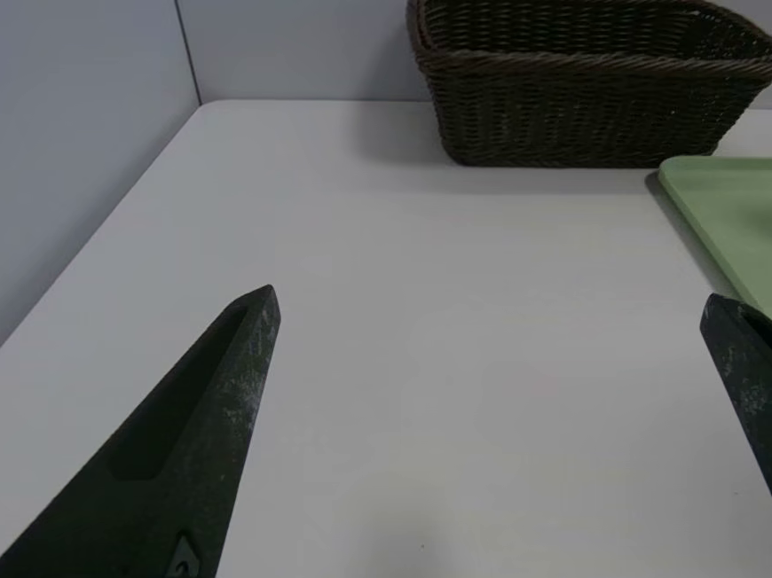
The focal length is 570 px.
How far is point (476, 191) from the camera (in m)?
0.454
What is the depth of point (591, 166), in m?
0.496
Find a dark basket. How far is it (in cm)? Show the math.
Position in the image: (577, 82)
Opposite edges: (428, 83), (768, 83)
Size in the image = 768 − 428 = 340 px
Physical size ≈ 25.5 cm
Distance from the camera = focal length × physical size ÷ size in the image = 570 × 25.5 ÷ 340 = 42.8 cm
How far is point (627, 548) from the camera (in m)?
0.226
